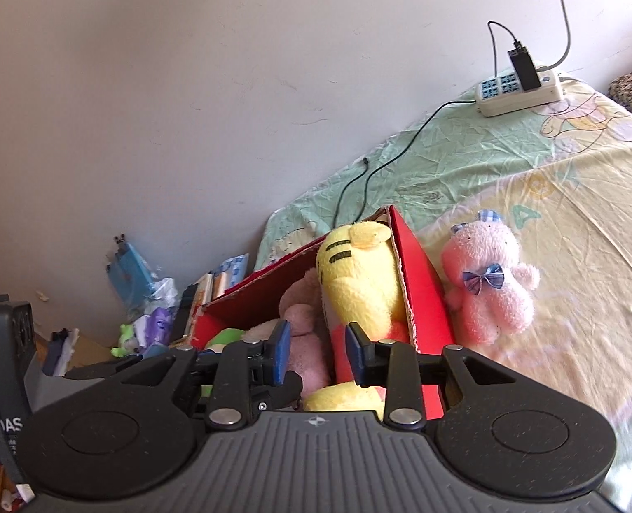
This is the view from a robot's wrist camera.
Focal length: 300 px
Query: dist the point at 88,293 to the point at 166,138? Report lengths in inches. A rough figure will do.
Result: Around 37 inches.
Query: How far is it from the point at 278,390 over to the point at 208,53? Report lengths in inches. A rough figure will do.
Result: Approximately 25 inches.
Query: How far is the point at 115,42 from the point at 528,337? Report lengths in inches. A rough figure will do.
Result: 35 inches or so.
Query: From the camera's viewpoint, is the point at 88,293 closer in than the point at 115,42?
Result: Nope.
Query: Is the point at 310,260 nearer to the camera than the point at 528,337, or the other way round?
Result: The point at 528,337 is the nearer one.
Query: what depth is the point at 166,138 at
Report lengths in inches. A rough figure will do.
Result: It's about 25 inches away.
